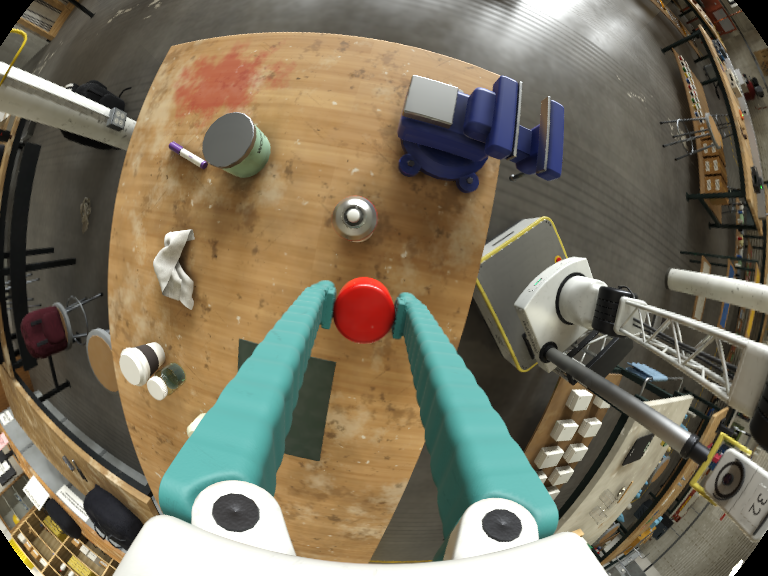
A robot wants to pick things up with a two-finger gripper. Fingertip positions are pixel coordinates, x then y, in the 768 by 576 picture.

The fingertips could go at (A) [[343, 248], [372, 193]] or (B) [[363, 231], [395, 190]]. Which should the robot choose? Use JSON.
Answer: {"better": "A", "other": "finger_hits_object"}

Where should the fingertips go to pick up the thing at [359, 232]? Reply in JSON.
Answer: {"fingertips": [[327, 230], [382, 208]]}

